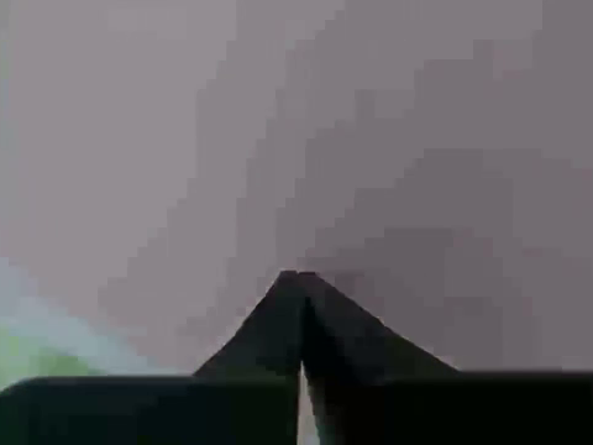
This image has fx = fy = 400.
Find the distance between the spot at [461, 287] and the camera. 9.9 centimeters
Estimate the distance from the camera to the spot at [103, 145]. 12.1 centimeters
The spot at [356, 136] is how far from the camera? 10.1 centimeters
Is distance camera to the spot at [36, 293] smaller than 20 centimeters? yes
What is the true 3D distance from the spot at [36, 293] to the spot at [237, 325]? 7.7 centimeters
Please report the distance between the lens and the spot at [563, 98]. 9.0 centimeters
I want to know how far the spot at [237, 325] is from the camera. 11.3 centimeters
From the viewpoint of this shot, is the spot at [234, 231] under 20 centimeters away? yes
